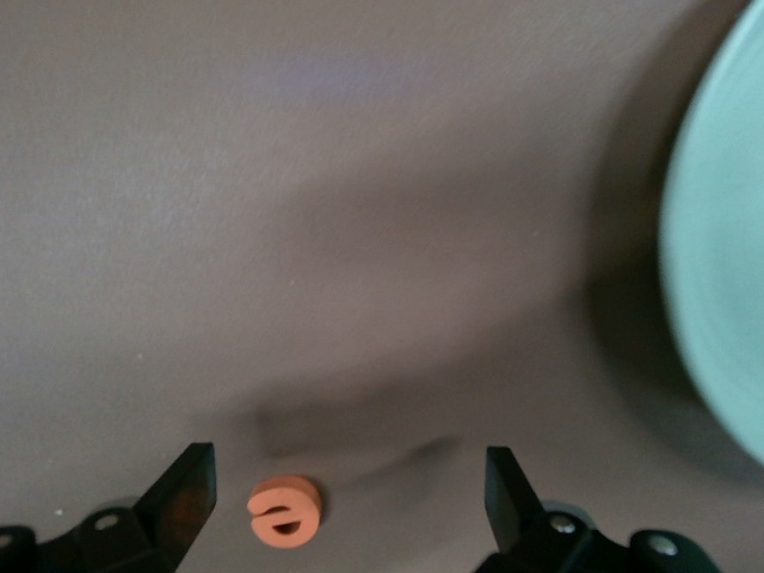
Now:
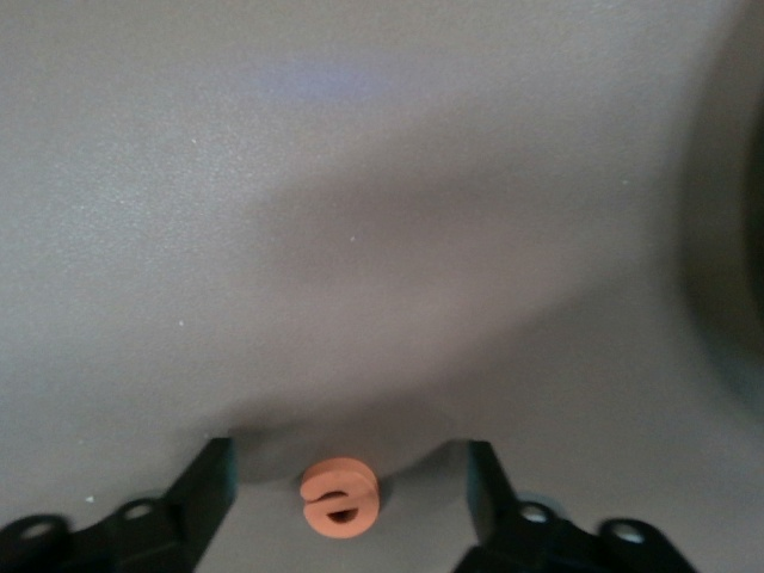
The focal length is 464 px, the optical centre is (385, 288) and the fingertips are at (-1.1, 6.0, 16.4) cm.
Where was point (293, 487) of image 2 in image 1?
[243, 502]
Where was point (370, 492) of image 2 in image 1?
[311, 507]
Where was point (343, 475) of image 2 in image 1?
[286, 491]
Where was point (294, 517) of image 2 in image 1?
[243, 529]
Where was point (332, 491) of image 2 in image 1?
[276, 506]
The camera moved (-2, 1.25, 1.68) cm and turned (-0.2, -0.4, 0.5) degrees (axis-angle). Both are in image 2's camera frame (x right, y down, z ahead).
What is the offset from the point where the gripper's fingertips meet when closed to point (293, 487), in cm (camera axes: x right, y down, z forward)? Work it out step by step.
Same point in image 1: (243, 502)
Lens distortion: small
Without the rotation = (243, 502) rotated by (0.2, 0.4, -0.5) degrees = (249, 501)
Disparity in x = 249 - 293 = -44 px
Pixels from centre = 249 - 385 = -136 px
Depth = (focal length * move right - pixels from centre * move ahead) / disparity = (464 * (-2) - (-136) * 1.68) / (-44) = (-928 - (-228.48)) / (-44) = -699.52 / (-44) = 15.9 cm
Right of the camera = (x - centre x) * depth / focal length = (293 - 385) * 15.9 / 464 = -3.2 cm
Down from the camera = (y - centre y) * depth / focal length = (487 - 288) * 15.9 / 464 = 6.8 cm
From the fingertips = (right, down, depth) - fingertips = (-3.2, 6.8, 15.9) - (-1.1, 6.0, 16.4) = (-2.1, 0.8, -0.5) cm
Between the fingers? maybe
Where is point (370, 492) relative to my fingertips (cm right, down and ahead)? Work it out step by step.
Same point in image 1: (311, 507)
Lens distortion: small
Without the rotation = (311, 507) rotated by (0.2, 0.4, -0.5) degrees = (316, 505)
Disparity in x = 316 - 370 = -54 px
Pixels from centre = 316 - 385 = -69 px
Depth = (focal length * move right - pixels from centre * move ahead) / disparity = (464 * (-2) - (-69) * 1.68) / (-54) = (-928 - (-115.92)) / (-54) = -812.08 / (-54) = 15.0 cm
Right of the camera = (x - centre x) * depth / focal length = (370 - 385) * 15.0 / 464 = -0.5 cm
Down from the camera = (y - centre y) * depth / focal length = (492 - 288) * 15.0 / 464 = 6.6 cm
From the fingertips = (right, down, depth) - fingertips = (-0.5, 6.6, 15.0) - (-1.1, 6.0, 16.4) = (0.6, 0.6, -1.4) cm
Between the fingers? yes
